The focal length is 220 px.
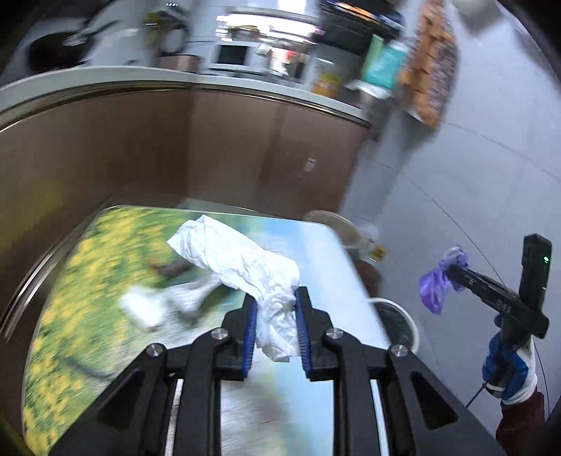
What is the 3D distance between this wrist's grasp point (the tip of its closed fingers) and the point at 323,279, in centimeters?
28.6

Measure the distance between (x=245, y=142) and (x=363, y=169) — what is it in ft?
2.001

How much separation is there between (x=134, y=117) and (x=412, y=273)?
3.623 ft

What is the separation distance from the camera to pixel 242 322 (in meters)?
0.089

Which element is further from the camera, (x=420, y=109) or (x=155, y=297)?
(x=420, y=109)

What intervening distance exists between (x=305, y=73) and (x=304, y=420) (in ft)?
5.634

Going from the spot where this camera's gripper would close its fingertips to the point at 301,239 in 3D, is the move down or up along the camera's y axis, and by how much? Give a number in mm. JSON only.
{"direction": "up", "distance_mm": 27}

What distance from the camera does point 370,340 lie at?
0.305 meters

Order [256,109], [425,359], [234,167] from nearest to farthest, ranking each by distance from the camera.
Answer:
[425,359]
[256,109]
[234,167]

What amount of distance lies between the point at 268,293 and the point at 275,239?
35.2 cm

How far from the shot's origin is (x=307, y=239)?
0.489 m

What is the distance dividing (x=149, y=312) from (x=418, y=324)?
2.488ft

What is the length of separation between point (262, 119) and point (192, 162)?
0.448 meters

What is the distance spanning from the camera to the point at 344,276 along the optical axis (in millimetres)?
415

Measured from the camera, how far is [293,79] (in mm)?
1240

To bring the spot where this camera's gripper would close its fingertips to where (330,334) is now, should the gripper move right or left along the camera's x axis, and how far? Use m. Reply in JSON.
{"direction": "right", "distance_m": 0.021}

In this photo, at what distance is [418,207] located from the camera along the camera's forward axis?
710mm

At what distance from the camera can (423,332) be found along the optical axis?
0.539m

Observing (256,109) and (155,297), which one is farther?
(256,109)

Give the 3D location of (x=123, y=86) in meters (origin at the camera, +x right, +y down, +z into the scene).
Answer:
(-0.432, -0.422, 0.376)

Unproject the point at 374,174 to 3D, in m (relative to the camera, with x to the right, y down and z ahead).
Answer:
(0.451, -0.288, 0.905)

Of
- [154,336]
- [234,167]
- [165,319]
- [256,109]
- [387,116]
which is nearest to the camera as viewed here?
[154,336]

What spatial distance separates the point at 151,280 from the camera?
0.303 meters

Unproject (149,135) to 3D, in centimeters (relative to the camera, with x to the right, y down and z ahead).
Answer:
(-47.1, -37.0, 62.7)

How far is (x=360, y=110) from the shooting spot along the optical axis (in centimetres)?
87.1

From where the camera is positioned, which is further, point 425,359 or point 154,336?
point 425,359

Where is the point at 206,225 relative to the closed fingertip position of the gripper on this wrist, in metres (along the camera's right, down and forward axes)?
(-0.046, -0.042, 0.006)
